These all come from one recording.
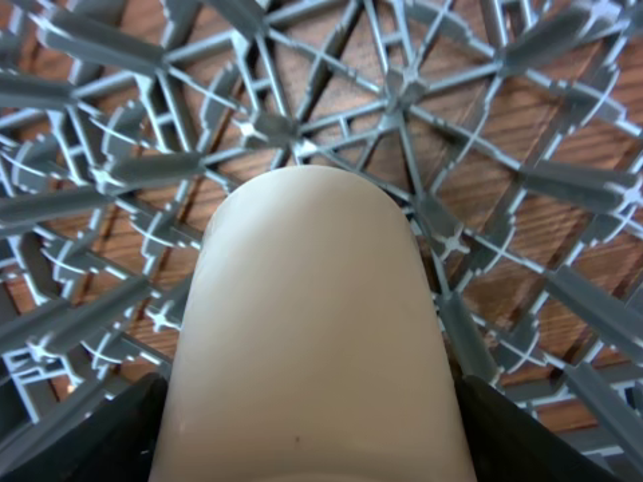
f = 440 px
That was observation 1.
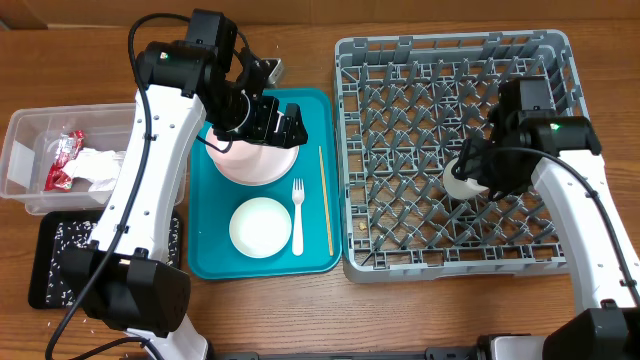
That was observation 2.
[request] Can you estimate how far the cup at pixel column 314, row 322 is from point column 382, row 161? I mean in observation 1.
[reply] My estimate is 14.8 cm.
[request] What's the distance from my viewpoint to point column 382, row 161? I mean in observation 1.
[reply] I'd say 21.1 cm.
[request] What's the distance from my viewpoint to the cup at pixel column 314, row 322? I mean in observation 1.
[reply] Depth: 7.5 cm.
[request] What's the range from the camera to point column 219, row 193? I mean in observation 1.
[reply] Point column 219, row 193 sits about 22.9 cm away.
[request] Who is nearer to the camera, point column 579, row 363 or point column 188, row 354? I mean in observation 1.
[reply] Closer: point column 188, row 354
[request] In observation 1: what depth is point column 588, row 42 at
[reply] It's about 19.0 cm away.
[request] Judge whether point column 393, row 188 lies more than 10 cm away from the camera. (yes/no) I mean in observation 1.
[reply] yes
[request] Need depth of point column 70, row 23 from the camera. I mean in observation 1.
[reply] Maybe 14.2 cm.
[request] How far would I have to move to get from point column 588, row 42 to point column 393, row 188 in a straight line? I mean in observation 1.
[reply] Close to 10.4 cm.
